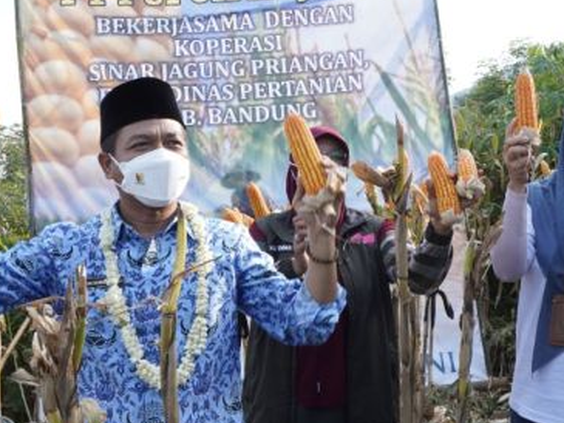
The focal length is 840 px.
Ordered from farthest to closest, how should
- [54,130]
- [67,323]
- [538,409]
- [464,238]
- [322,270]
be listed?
[54,130], [464,238], [538,409], [322,270], [67,323]

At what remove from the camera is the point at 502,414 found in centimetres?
488

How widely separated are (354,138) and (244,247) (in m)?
3.74

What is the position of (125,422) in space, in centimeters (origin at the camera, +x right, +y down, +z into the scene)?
(-34, 46, 188)

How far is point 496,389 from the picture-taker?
532 centimetres

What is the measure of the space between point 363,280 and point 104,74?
131 inches

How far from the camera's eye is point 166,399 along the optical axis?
1.60 meters

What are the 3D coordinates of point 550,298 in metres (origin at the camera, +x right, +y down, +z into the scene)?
(0.75, 0.24, 2.30)

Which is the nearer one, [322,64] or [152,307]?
[152,307]

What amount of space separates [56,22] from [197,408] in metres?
4.26

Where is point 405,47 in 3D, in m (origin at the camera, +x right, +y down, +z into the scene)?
(0.86, -1.14, 5.73)

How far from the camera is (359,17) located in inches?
226

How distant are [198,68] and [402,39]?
1.41 meters

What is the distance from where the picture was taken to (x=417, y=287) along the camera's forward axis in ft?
7.73

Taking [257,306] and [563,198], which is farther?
[563,198]

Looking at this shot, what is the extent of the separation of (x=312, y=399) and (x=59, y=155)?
3.33 m

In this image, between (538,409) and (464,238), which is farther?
(464,238)

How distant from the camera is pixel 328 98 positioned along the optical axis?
5721 mm

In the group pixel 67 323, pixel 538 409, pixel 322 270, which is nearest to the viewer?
pixel 67 323

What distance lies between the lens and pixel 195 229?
2.00m

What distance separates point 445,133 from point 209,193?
5.48 feet

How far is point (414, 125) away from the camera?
5710 millimetres

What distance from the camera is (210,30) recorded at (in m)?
5.72
